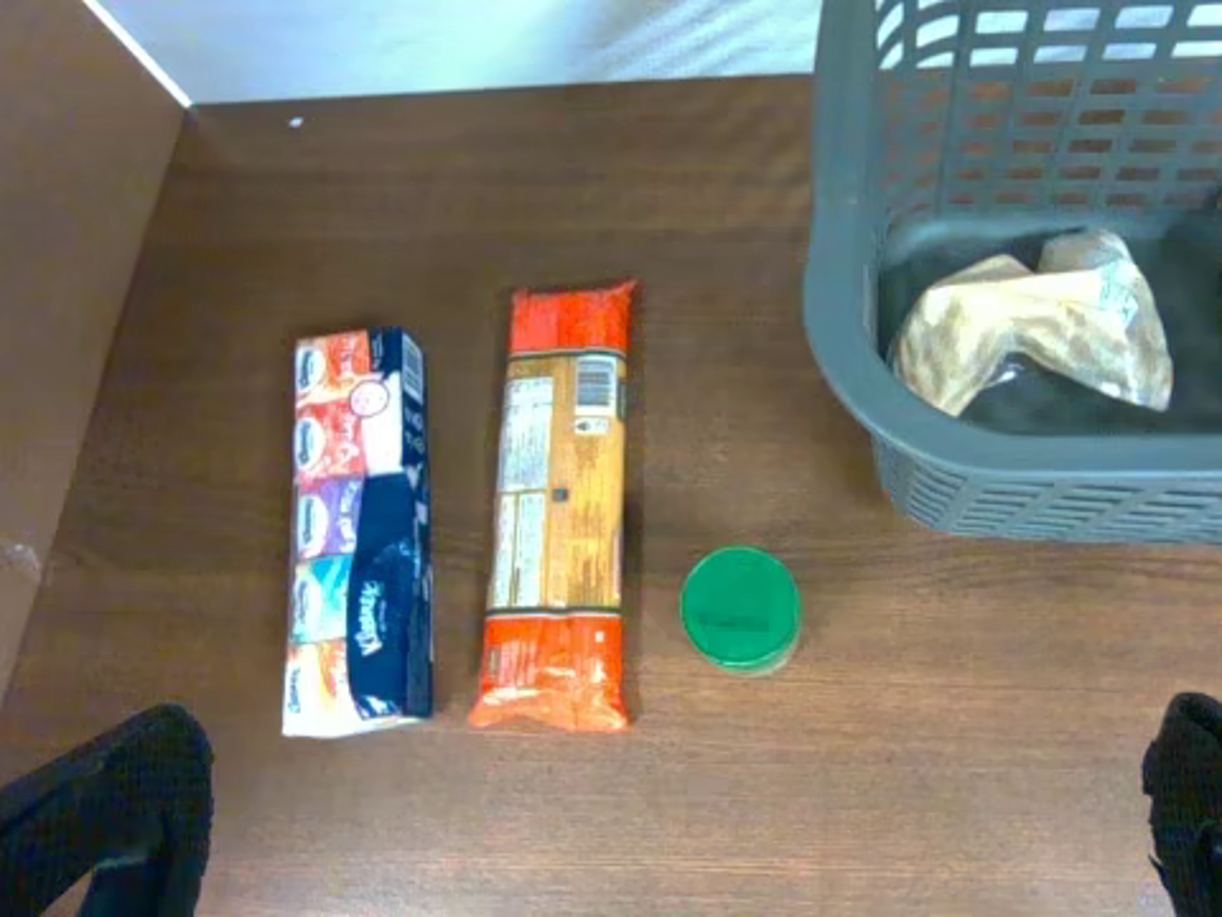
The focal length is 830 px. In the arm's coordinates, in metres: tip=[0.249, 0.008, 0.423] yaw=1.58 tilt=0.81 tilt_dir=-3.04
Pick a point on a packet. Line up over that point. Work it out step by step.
Packet: pixel (551, 663)
Spot straight below the gripper: (795, 761)
Gap right in the picture ≈ -0.148 m
Gap up in the picture ≈ 0.055 m
Picture right, in the arm's axes = (cos(yaw), sin(yaw)) = (cos(1.58), sin(1.58)) = (-0.009, 1.000)
Picture up, in the arm's axes = (-sin(yaw), cos(yaw)) = (-1.000, -0.009)
Move = gap right * picture right + gap up * picture up = -0.148 * (-0.009, 1.000) + 0.055 * (-1.000, -0.009) = (-0.054, -0.148) m
Target = tip + move = (0.249, 0.008) + (-0.054, -0.148) = (0.195, -0.140) m
Length of the move = sqrt((-0.054)^2 + (-0.148)^2) = 0.158 m
Lined up already (within 0.02 m)? 0.158 >= 0.02, so no
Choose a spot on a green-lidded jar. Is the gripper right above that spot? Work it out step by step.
Green-lidded jar: pixel (742, 599)
Spot straight below the gripper: (795, 761)
Gap right in the picture ≈ -0.026 m
Gap up in the picture ≈ 0.083 m
Picture right, in the arm's axes = (cos(yaw), sin(yaw)) = (cos(1.58), sin(1.58)) = (-0.009, 1.000)
Picture up, in the arm's axes = (-sin(yaw), cos(yaw)) = (-1.000, -0.009)
Move = gap right * picture right + gap up * picture up = -0.026 * (-0.009, 1.000) + 0.083 * (-1.000, -0.009) = (-0.083, -0.027) m
Target = tip + move = (0.249, 0.008) + (-0.083, -0.027) = (0.166, -0.019) m
Length of the move = sqrt((-0.083)^2 + (-0.027)^2) = 0.087 m
Lined up (within 0.02 m)? 0.087 >= 0.02, so no
